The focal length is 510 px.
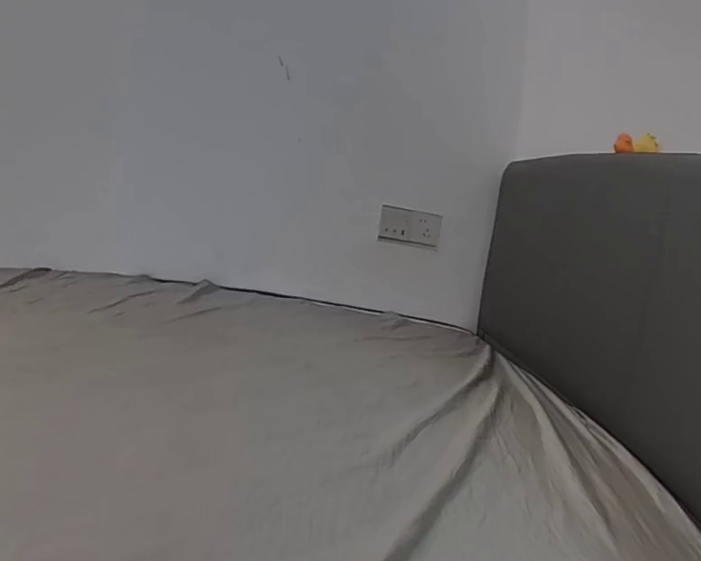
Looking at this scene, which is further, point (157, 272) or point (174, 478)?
point (157, 272)

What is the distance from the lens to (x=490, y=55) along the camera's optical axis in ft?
4.810

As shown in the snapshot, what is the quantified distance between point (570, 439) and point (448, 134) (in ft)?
3.142

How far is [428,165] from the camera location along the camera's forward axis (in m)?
1.490

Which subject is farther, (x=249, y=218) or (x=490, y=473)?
(x=249, y=218)

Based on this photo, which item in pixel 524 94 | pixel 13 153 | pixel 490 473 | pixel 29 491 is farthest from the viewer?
pixel 524 94

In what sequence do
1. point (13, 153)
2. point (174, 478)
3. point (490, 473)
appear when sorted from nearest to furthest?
point (174, 478) < point (490, 473) < point (13, 153)

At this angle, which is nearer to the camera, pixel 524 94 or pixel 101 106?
pixel 101 106

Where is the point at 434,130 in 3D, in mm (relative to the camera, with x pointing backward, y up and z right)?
(-1477, 435, 253)

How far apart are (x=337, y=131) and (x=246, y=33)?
0.369m

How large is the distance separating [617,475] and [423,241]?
0.927 m

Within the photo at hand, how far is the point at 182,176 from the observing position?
1.390 metres

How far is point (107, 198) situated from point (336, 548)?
127.2cm

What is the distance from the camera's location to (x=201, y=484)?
44.7 cm

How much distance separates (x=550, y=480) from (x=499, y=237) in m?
0.929

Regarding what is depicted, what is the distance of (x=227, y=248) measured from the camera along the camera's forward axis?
4.728 ft

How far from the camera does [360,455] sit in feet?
1.902

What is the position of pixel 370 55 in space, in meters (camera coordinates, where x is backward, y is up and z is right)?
(-1.421, 0.640, 0.090)

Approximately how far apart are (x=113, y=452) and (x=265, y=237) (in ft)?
3.382

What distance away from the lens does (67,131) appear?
51.77 inches

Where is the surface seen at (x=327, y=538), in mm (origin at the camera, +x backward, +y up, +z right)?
(-405, -220, -12)

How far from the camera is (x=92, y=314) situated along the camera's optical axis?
0.973 metres

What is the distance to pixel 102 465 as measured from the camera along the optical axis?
43.6 centimetres
